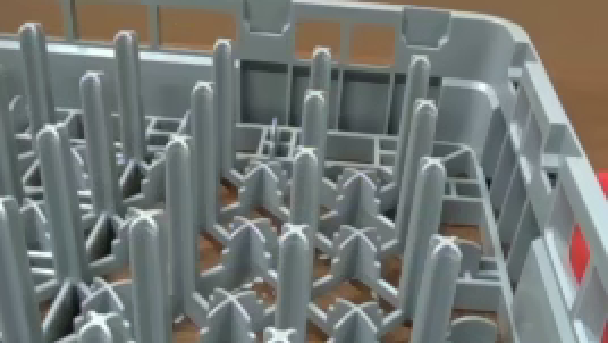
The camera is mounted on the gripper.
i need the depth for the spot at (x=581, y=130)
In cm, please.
53
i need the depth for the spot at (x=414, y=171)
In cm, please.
36
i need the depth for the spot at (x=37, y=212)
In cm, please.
37
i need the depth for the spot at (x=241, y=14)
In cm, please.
44
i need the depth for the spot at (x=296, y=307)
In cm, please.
28
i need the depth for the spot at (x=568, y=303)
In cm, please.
27
